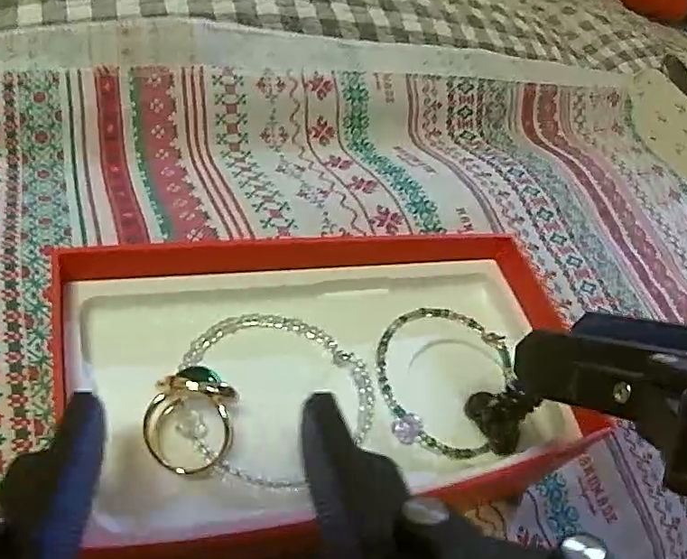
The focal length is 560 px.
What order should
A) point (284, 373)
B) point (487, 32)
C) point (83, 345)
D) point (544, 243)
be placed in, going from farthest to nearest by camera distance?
point (487, 32)
point (544, 243)
point (284, 373)
point (83, 345)

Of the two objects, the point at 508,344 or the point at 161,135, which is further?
the point at 161,135

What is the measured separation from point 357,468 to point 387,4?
392 millimetres

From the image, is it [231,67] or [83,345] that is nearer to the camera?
[83,345]

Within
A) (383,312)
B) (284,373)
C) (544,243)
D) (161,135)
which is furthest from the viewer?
(544,243)

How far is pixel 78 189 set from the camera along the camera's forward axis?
0.248 metres

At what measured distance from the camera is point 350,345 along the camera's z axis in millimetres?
191

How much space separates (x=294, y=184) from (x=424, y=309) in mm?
109

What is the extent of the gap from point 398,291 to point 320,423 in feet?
0.351

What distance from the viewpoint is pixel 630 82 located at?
481mm

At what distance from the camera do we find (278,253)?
0.607ft

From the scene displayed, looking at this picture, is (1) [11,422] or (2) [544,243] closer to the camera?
(1) [11,422]

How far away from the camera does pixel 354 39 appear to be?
0.359 meters

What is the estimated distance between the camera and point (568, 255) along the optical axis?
0.318 metres

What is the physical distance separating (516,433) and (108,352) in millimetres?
141

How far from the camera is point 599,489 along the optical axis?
0.743ft

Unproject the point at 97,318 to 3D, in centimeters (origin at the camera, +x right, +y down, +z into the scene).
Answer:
(-7.6, 1.2, 16.1)

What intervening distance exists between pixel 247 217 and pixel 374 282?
80 millimetres

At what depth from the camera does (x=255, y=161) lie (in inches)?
11.84

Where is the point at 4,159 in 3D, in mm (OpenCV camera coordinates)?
(-171, -63, 241)

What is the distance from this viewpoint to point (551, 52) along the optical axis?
1.602ft

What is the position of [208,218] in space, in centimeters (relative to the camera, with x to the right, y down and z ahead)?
(-6.1, -2.8, 24.9)

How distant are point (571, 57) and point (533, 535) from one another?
0.478m
